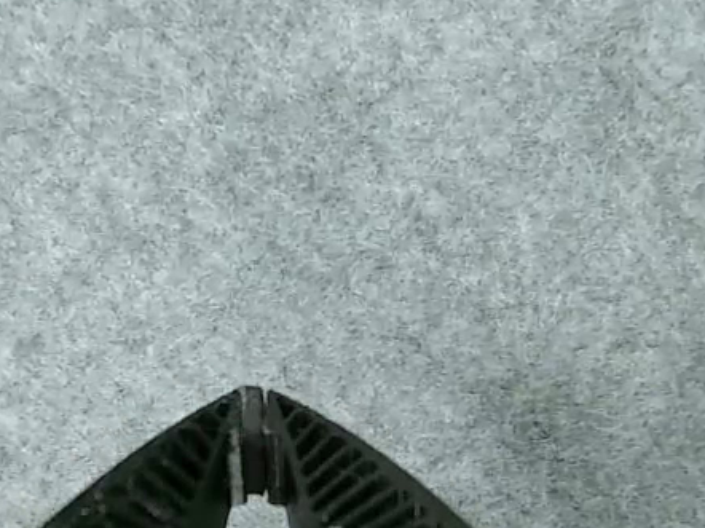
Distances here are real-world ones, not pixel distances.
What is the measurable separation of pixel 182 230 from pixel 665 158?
0.432 ft

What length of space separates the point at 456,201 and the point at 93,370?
116mm

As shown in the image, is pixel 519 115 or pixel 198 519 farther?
pixel 519 115

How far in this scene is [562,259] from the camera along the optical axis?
0.200 meters

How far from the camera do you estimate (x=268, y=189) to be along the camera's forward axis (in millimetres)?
206

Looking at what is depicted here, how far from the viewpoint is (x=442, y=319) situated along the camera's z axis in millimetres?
203

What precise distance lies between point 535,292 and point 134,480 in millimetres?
129

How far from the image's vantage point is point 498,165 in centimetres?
20.2

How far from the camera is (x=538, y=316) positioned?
0.658 feet

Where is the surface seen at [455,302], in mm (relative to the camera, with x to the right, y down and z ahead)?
(28, 11, 202)

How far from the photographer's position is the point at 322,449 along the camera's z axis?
0.116 metres

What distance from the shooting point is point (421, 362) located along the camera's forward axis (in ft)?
0.665

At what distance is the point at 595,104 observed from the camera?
200mm

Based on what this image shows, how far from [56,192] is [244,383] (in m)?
0.080

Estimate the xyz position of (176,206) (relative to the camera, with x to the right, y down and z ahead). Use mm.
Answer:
(-51, -17, 208)

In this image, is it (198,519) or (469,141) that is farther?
(469,141)

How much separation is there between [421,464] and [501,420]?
25mm

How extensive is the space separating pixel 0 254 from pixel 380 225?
11.4cm

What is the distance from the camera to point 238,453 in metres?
0.119

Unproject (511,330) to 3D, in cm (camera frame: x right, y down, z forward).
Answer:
(4.3, 1.8, 20.1)
